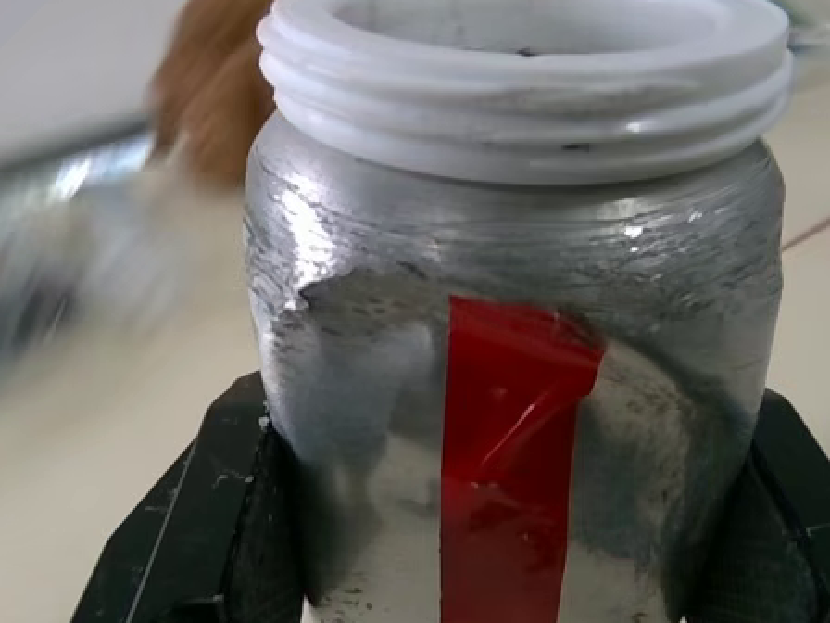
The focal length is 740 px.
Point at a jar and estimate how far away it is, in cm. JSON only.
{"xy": [514, 412], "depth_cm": 5.9}
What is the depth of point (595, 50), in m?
0.076
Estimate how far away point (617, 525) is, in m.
0.063
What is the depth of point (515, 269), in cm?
5.5
